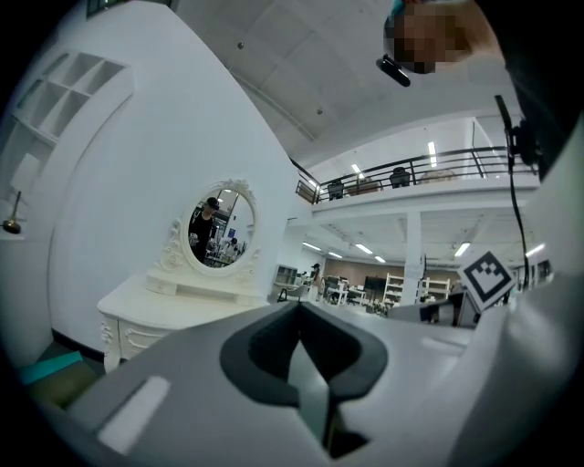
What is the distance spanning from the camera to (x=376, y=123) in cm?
256.2

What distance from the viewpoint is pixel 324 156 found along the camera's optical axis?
385.9cm

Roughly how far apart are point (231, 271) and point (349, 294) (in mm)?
5661

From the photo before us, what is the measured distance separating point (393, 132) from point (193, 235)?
4118mm

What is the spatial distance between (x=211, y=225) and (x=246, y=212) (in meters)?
0.278

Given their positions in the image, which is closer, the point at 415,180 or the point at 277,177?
the point at 277,177

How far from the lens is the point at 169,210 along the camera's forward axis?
64.2cm

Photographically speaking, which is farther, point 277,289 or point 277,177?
point 277,289

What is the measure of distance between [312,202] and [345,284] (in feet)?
11.735

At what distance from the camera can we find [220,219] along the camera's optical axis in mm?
916

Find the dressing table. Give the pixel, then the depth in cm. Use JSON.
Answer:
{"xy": [173, 306], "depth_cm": 48.2}

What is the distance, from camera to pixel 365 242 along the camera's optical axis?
174.20 inches

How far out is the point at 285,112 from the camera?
135.56 inches

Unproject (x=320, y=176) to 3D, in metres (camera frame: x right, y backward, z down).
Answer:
(0.926, -4.781, -2.140)

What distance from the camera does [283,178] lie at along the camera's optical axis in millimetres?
1215

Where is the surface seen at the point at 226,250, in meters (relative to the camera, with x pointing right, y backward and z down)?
(-0.495, -0.931, 0.113)

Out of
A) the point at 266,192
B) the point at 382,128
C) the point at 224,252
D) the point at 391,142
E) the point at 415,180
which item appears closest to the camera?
the point at 224,252

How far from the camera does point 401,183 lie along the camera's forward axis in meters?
2.360
